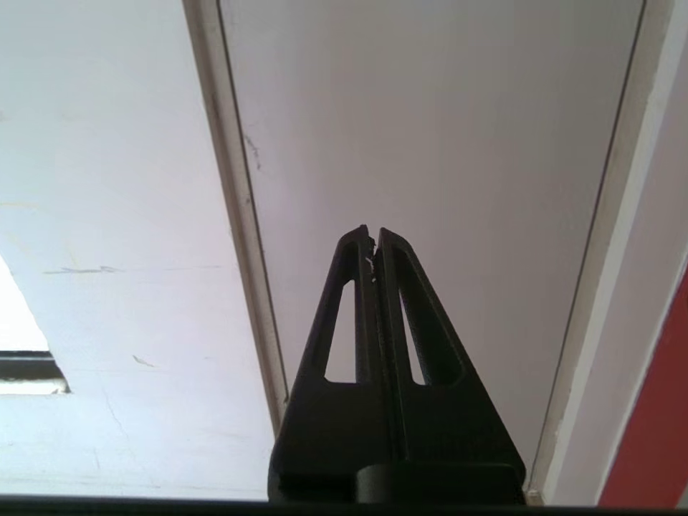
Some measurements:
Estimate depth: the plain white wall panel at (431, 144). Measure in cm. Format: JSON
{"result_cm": 65.8}
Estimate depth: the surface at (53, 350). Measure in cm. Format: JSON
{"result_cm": 84.0}
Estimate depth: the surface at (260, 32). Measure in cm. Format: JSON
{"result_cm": 59.8}
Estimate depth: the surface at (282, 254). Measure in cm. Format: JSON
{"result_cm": 75.9}
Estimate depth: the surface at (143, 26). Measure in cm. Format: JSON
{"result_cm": 57.1}
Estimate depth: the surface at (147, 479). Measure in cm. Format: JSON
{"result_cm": 103.0}
